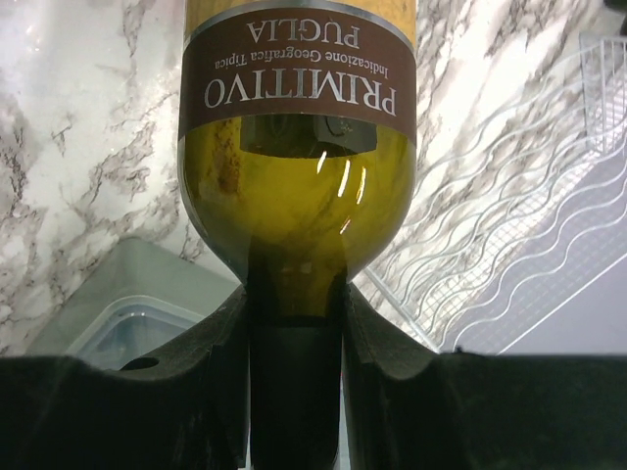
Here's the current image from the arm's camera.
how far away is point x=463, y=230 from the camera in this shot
That's 563 mm.
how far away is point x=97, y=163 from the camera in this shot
That's 315 mm.
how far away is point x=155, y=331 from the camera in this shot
That's 283 mm.
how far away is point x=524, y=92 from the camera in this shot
That's 456 mm.
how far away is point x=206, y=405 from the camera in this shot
That's 61 mm.
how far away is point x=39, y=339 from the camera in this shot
That's 371 mm.
